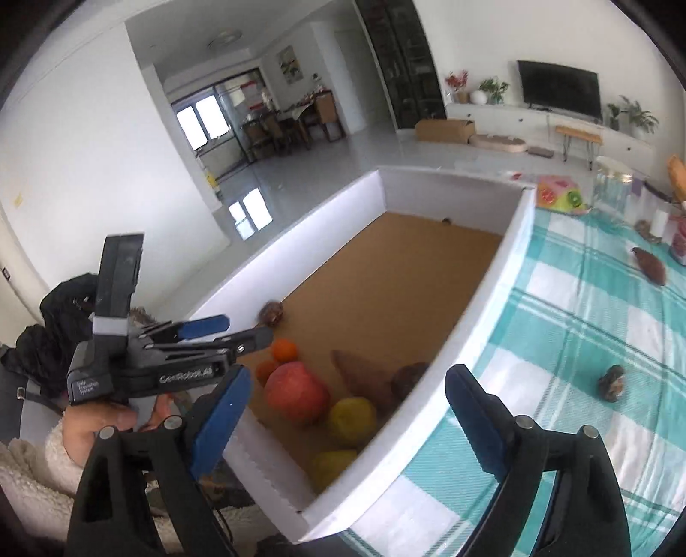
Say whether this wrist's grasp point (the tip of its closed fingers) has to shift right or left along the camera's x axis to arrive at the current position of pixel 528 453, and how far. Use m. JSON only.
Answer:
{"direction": "right", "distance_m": 0.049}

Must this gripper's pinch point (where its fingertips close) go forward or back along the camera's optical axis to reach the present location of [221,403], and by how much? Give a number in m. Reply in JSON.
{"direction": "back", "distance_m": 0.048}

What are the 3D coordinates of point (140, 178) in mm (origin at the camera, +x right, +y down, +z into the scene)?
(-1365, -773, 1213)

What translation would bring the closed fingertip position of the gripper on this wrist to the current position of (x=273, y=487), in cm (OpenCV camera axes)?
(-5.0, 9.1, 0.7)

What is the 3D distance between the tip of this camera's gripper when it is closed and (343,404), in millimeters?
111

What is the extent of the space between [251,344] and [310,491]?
0.132 m

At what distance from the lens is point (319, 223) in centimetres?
41.4

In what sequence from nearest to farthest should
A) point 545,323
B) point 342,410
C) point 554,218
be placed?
point 342,410
point 545,323
point 554,218

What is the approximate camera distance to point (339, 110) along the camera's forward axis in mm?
3472

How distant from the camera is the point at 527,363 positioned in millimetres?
226

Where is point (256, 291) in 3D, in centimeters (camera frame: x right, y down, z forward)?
(-13.4, -0.5, 37.4)

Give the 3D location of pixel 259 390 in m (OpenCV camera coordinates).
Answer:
(-0.107, 0.117, 0.295)

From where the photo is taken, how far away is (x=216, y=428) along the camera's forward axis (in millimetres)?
74

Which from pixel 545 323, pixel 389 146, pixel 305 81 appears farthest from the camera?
pixel 305 81

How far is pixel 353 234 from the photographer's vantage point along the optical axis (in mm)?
477

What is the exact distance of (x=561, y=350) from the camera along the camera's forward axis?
0.711 feet

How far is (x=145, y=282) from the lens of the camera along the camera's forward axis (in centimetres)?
154.8

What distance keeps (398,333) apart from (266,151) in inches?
199.65

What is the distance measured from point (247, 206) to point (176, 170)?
125.3cm

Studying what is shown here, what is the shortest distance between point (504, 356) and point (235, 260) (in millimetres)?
1900

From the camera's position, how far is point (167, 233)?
1.544 meters

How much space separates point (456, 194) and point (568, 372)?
0.318 meters

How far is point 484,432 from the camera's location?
6.9 cm

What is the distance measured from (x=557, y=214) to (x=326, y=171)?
2.654 metres

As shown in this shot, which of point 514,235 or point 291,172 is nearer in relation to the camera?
point 514,235

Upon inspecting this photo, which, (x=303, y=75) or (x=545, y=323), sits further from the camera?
(x=303, y=75)
